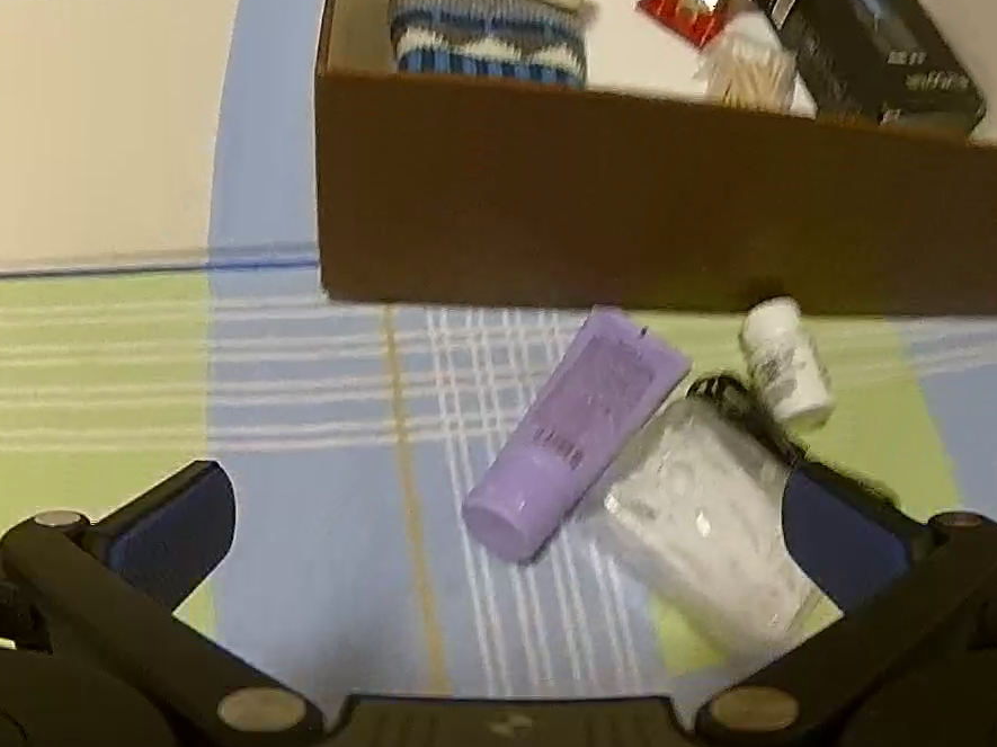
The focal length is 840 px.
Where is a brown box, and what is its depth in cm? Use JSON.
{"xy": [713, 216], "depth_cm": 27.9}
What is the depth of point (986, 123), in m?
0.402
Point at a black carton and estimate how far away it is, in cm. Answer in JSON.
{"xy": [871, 36], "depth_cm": 38.9}
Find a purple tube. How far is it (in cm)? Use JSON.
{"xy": [572, 442], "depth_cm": 27.3}
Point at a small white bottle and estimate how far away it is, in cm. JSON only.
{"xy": [786, 363], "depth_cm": 30.5}
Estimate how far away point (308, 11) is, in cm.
39.6
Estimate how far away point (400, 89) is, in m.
0.222
